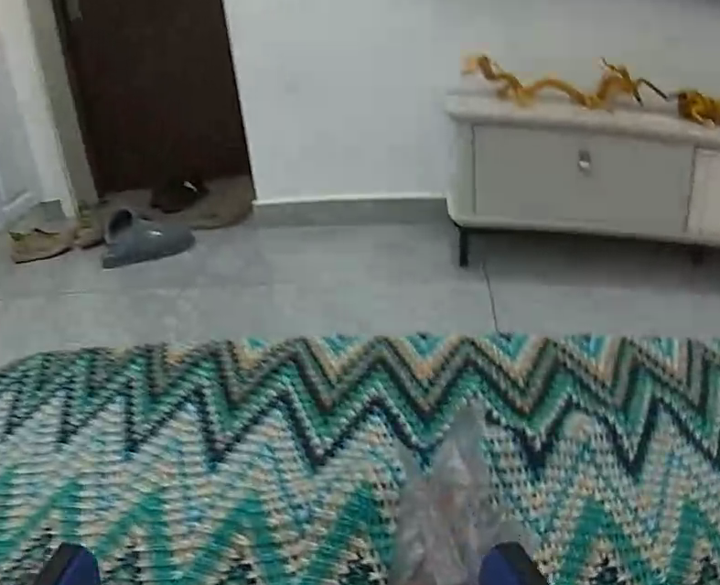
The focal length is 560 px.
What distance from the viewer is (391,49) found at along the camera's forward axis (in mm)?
1485

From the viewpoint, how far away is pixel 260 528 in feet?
0.603

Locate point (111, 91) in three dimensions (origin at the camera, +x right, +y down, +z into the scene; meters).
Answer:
(-1.051, -0.934, 2.207)

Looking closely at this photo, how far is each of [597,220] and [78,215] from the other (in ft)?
6.565

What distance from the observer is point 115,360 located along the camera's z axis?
0.290 m

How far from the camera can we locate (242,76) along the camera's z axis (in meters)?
1.573

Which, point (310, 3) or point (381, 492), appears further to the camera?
point (310, 3)

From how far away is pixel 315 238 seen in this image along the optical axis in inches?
65.93

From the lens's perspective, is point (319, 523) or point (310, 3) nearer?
point (319, 523)

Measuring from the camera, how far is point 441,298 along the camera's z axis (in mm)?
1308

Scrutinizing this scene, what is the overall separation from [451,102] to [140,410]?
1.276 m

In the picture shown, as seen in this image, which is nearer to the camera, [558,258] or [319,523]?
[319,523]

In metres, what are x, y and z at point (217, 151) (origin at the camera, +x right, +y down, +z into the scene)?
(-0.585, -0.613, 2.290)

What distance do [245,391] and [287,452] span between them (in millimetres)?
48

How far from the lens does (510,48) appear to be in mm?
1433

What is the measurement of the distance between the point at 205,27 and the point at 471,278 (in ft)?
4.951

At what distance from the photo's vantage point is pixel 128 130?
228.9 centimetres
